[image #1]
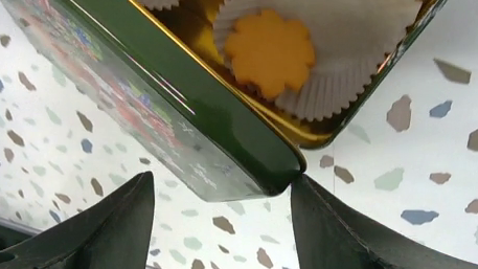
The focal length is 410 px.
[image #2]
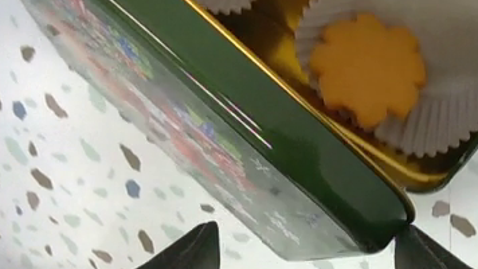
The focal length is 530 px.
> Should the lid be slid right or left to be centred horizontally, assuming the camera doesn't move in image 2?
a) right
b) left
a
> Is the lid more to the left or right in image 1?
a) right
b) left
b
